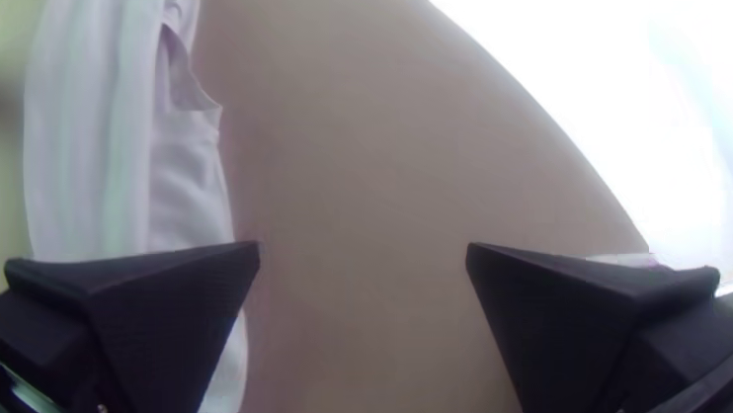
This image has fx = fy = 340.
What is the distance between the camera and the point at (x=382, y=390), in mm? Approximately 263 millimeters.
Need depth of the point at (x=396, y=321) from the camera. Report lengths in mm. Its depth is about 284 millimeters.
Work out how far the point at (x=637, y=237) is from the camera's viewpoint. Report lengths in mm. The point at (x=637, y=237) sits about 396 millimeters away.
